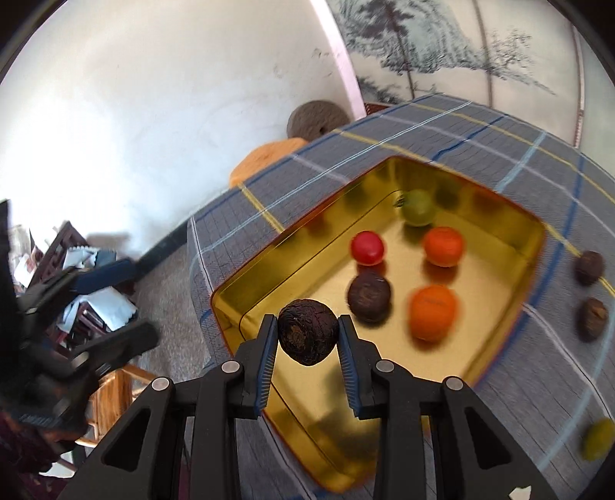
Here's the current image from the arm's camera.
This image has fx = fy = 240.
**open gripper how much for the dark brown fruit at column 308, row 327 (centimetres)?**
My estimate is 3.2 cm.

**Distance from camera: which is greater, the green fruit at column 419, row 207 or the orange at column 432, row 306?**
The green fruit sits farther back.

